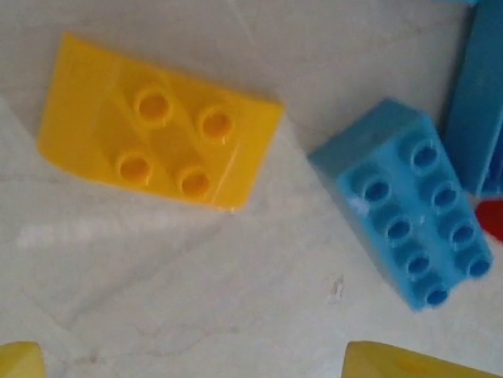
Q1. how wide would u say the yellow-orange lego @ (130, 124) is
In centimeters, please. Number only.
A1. 3.0

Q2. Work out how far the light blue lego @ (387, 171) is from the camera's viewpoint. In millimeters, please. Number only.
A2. 139

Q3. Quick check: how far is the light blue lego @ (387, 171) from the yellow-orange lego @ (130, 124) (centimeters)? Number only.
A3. 7.3

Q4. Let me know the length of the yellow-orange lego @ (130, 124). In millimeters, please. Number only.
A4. 59

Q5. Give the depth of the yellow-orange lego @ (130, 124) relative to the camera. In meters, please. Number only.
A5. 0.120

